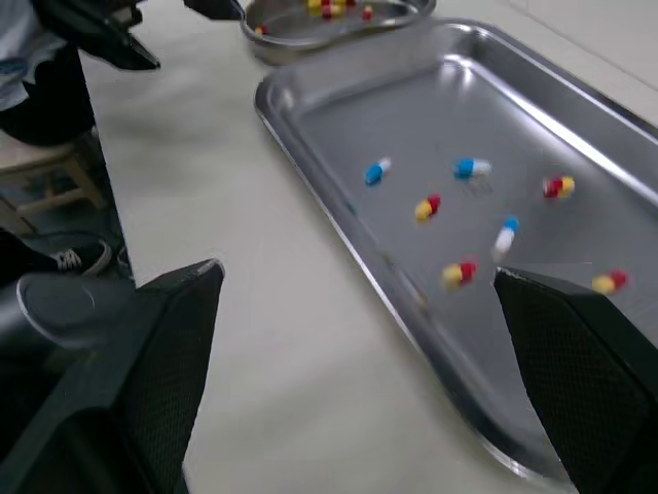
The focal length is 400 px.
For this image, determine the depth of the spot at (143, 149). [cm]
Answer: 29.0 centimetres.
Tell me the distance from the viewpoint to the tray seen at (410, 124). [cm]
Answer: 29.0 centimetres.
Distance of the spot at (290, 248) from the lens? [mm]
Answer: 233 millimetres.
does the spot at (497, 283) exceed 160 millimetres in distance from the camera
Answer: No.
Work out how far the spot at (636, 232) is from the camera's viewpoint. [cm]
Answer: 22.7 centimetres.
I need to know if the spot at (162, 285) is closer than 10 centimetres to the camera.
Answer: Yes.
